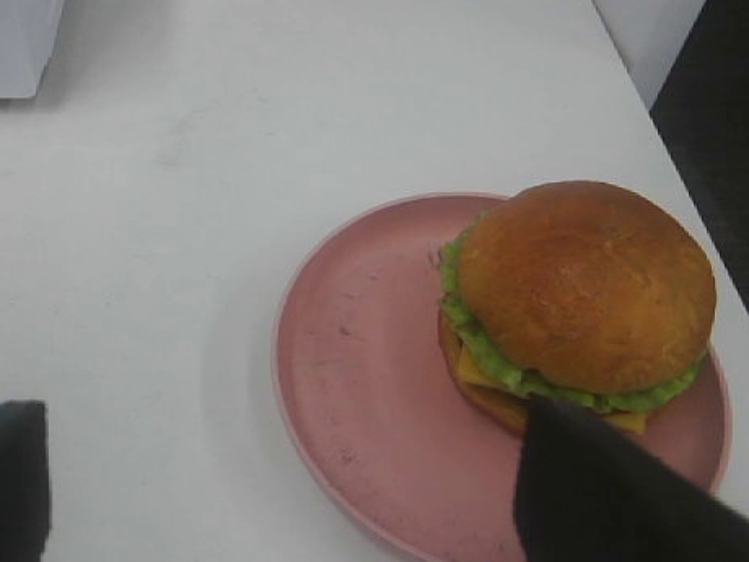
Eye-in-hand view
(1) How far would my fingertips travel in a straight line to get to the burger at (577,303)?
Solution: 8.7 in
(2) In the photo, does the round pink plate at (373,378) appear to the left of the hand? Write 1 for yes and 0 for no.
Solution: 0
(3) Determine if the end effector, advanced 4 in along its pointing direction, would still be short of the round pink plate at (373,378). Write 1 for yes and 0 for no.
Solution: 1
